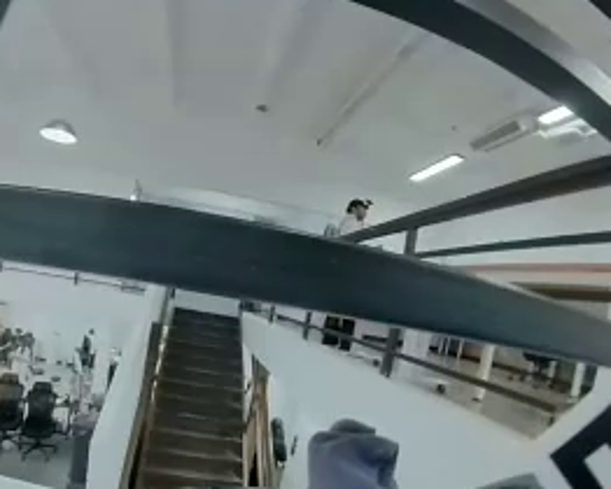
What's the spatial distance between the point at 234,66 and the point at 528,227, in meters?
5.047 meters.
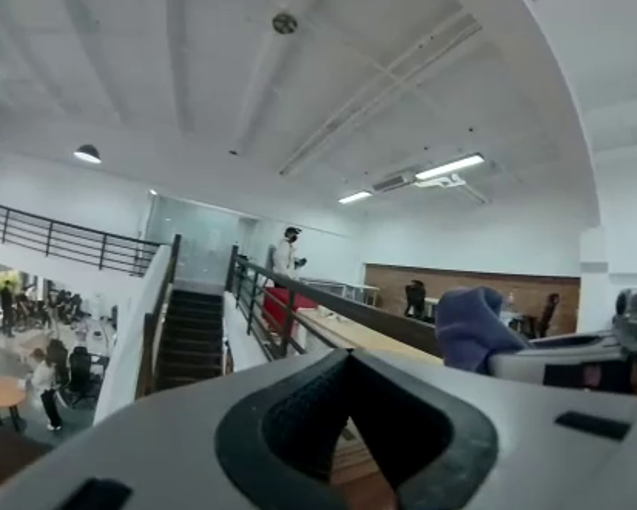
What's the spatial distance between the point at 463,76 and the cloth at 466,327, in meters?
3.101 meters.
